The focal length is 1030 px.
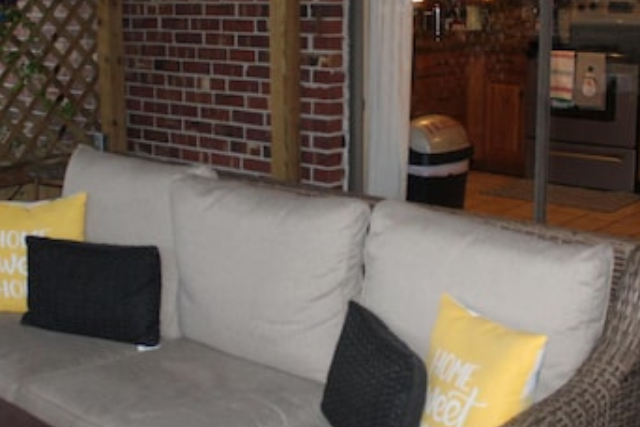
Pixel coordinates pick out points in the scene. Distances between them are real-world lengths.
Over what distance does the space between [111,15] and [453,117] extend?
1.74m

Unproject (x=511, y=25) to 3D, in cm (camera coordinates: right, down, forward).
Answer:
(85, -83, 450)

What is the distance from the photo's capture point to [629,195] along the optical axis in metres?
5.13

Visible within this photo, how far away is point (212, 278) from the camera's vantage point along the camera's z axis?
9.46ft

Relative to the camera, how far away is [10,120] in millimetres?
4825

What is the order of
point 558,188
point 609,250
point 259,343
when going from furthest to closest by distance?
point 558,188
point 259,343
point 609,250

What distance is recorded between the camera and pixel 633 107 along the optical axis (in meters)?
4.75

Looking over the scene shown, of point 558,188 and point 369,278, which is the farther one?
point 558,188

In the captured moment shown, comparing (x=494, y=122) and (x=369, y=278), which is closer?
(x=369, y=278)

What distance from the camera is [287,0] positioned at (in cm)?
420

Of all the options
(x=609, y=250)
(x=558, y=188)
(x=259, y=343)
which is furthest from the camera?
(x=558, y=188)

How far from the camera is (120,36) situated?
5032 mm

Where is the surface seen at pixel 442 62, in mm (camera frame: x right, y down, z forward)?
(568, -698, 4717)

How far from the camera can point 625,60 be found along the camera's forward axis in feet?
15.1

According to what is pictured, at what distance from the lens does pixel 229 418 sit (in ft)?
8.00

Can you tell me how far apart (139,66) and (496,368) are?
335 cm

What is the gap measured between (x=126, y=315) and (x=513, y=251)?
47.6 inches

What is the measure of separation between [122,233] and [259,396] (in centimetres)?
86

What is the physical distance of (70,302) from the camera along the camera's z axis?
118 inches

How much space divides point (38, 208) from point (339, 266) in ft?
3.76

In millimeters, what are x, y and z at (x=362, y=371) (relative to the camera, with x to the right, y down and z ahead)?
(93, 346, 2278)

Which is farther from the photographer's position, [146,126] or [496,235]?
[146,126]

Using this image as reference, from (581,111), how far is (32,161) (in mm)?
2525
